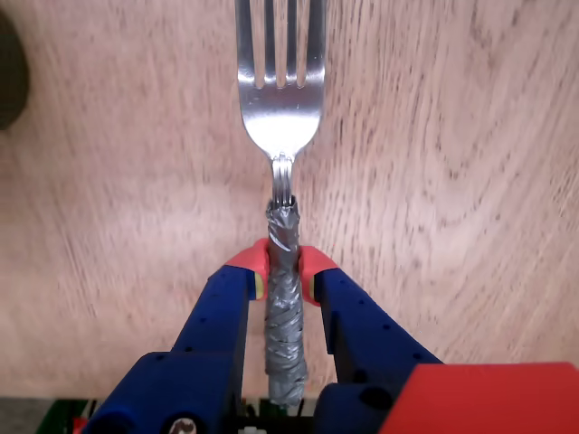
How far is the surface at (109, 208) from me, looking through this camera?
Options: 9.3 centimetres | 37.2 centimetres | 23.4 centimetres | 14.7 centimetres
23.4 centimetres

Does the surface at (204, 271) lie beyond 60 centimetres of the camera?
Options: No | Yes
No

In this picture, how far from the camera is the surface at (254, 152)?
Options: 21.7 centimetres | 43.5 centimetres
21.7 centimetres

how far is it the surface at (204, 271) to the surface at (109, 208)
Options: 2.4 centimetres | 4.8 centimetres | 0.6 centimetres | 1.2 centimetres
4.8 centimetres

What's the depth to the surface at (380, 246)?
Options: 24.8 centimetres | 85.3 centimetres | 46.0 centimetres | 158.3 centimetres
24.8 centimetres

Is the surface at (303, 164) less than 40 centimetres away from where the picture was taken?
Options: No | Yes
Yes

